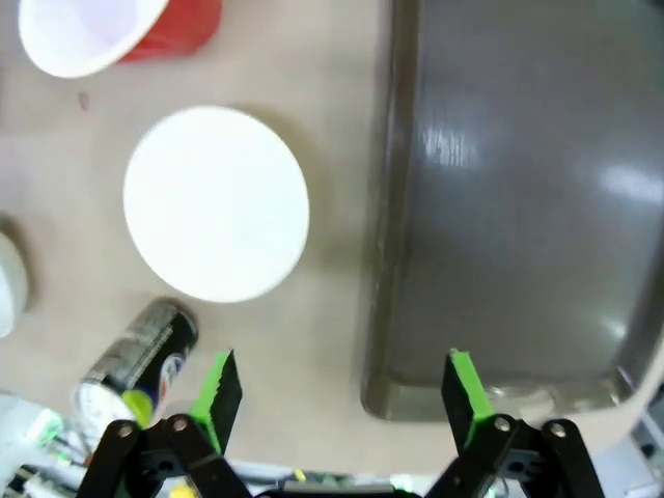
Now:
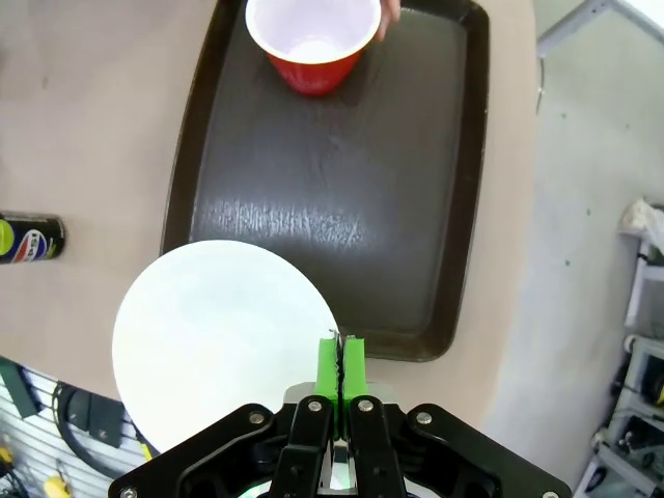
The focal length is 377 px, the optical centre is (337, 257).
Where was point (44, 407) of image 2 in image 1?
hidden
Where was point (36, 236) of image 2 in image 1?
[171, 366]
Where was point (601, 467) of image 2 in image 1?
[660, 384]
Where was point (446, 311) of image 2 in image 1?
[638, 357]
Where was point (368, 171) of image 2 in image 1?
[602, 225]
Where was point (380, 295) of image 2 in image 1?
[587, 348]
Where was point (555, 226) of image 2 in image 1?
hidden
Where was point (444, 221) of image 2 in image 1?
[654, 270]
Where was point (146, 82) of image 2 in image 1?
[282, 93]
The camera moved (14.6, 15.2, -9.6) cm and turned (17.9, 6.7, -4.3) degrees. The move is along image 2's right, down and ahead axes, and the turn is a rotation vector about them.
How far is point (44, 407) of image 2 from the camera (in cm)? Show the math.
Match in image 1: hidden, so can't triangulate
Estimated depth ≈ 49.3 cm
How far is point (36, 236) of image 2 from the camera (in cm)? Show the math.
Match in image 1: (171, 366)
Lens distortion: too large to triangulate
Estimated depth ≈ 28.5 cm
